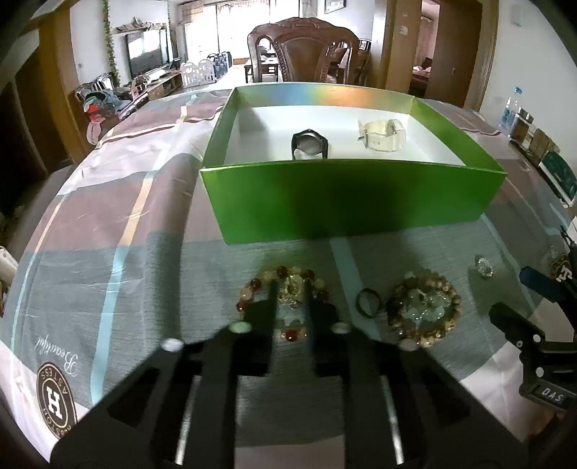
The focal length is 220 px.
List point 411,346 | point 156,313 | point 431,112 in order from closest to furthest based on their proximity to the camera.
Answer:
1. point 411,346
2. point 156,313
3. point 431,112

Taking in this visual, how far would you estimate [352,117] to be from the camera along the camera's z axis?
28.8 cm

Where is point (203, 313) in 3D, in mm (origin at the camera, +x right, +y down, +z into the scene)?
(-58, 57, 134)

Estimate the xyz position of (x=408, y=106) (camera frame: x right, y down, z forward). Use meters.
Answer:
(0.191, -0.194, 0.278)

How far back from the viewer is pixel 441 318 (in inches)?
4.83

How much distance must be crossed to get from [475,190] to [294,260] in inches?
7.06

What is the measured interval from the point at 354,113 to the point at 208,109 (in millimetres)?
281

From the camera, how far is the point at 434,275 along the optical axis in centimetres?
15.2

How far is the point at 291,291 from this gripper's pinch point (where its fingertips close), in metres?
0.016

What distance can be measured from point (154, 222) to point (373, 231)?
19.3 cm

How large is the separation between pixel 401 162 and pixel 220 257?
0.145m

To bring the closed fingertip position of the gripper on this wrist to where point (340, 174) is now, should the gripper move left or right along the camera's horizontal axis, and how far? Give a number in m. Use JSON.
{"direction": "right", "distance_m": 0.031}

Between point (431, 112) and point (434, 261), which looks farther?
point (431, 112)

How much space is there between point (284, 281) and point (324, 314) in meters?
0.066

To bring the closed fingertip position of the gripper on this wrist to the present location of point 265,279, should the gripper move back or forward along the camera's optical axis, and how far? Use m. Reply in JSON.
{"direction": "forward", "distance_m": 0.020}

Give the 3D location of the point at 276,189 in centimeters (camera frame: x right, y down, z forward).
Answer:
(-0.8, -2.3, 13.2)

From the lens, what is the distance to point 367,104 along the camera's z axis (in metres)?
0.276

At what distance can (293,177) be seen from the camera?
4.94 inches

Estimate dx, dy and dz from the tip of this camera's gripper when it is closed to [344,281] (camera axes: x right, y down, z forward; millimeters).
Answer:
(40, 3, 23)

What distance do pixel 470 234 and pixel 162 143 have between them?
43.4 centimetres

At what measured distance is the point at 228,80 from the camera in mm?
3602

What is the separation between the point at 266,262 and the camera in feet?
0.533

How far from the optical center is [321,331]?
0.075 metres

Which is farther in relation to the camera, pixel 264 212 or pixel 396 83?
pixel 396 83

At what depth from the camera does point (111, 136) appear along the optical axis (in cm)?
34.5

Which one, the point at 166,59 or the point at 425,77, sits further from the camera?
the point at 166,59

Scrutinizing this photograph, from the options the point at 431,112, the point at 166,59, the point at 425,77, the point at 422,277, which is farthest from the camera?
the point at 166,59
